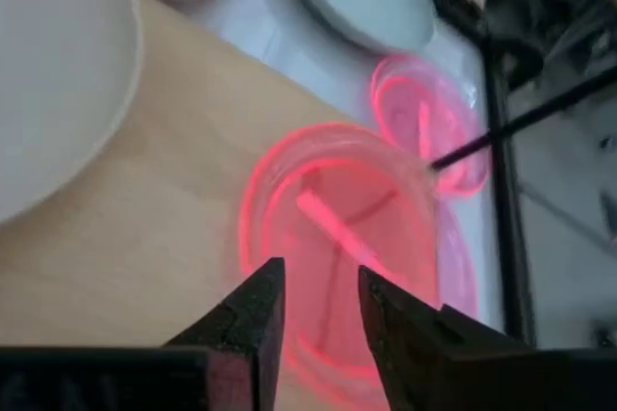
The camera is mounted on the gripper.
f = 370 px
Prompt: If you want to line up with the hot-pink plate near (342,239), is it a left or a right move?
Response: right

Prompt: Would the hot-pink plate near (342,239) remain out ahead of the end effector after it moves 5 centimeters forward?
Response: yes

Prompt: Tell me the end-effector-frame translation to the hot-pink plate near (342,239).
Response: 2.4 centimeters to the right, then 3.1 centimeters down, then 9.0 centimeters forward

